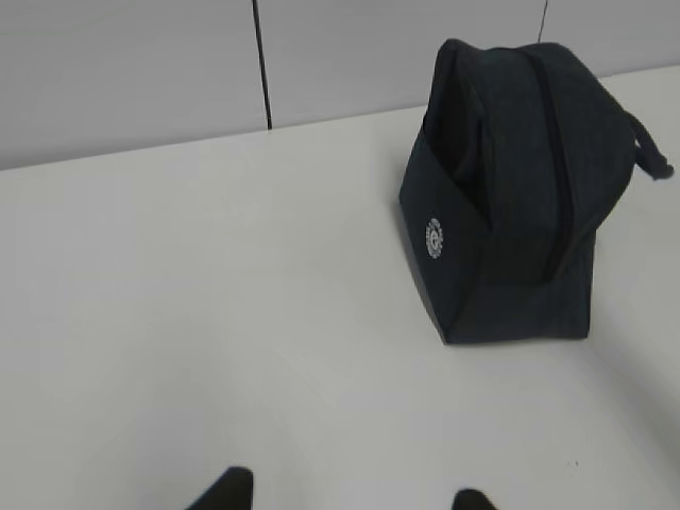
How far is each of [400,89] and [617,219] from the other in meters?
0.330

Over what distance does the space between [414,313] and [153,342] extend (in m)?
0.224

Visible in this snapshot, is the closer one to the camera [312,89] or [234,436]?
[234,436]

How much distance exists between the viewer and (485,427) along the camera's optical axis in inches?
14.96

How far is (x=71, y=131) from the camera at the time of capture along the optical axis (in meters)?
0.640

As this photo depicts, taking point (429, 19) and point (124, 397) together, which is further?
point (429, 19)

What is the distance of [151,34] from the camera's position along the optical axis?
1.943ft

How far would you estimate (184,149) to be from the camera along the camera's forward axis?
0.667 metres

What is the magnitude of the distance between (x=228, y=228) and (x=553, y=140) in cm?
32.8

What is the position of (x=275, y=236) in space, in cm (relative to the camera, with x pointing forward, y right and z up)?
(54.1, -6.7, 0.2)

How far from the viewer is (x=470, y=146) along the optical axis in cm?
38.4

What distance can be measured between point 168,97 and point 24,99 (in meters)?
0.156

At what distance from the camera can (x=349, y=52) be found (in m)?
0.672

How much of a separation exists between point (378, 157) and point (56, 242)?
1.215ft

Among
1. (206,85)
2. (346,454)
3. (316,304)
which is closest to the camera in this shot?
(346,454)

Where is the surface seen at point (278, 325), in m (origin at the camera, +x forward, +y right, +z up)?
(0.453, -0.053, -0.076)

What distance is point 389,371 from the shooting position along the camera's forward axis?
41.7 cm

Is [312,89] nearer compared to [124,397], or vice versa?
[124,397]

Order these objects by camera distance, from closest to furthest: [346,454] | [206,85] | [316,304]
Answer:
[346,454]
[316,304]
[206,85]

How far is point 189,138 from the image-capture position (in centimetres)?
68.8

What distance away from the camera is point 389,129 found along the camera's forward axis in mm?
699

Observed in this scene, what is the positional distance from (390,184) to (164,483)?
384 mm

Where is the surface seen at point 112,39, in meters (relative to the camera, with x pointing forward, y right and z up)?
(0.585, -0.253, 0.220)
